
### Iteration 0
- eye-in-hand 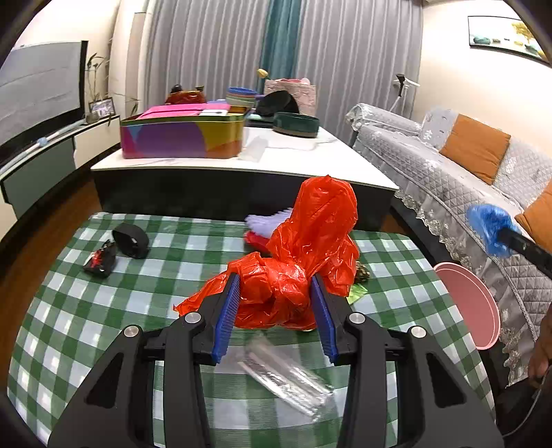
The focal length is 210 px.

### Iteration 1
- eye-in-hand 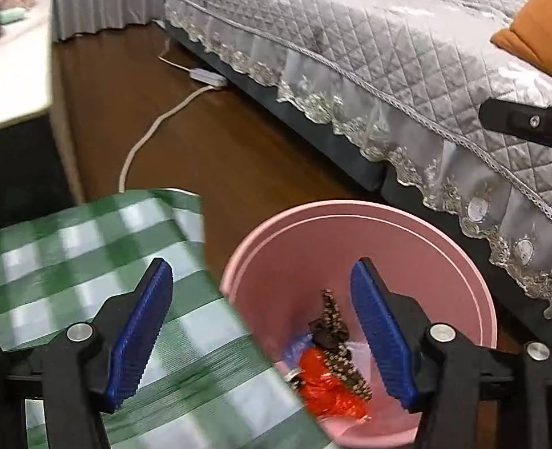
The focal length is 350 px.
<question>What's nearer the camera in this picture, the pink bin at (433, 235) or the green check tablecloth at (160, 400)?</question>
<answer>That would be the green check tablecloth.</answer>
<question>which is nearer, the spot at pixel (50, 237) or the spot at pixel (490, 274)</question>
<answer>The spot at pixel (50, 237), I think.</answer>
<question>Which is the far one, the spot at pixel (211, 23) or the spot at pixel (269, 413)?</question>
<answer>The spot at pixel (211, 23), it's more distant.</answer>
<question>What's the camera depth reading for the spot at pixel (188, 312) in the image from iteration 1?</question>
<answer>22.1 cm.</answer>
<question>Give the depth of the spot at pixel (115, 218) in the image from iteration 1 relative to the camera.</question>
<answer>Depth: 27.3 cm.</answer>
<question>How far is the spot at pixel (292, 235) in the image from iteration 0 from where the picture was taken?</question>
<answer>I'd estimate 12.2 cm.</answer>
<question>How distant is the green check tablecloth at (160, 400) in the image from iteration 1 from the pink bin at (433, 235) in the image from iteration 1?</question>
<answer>Close to 29.7 cm.</answer>
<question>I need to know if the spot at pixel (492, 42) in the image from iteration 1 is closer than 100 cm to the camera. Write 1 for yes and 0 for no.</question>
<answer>1</answer>
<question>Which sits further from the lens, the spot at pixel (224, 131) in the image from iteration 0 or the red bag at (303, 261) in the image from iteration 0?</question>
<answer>It would be the spot at pixel (224, 131) in the image from iteration 0.</answer>
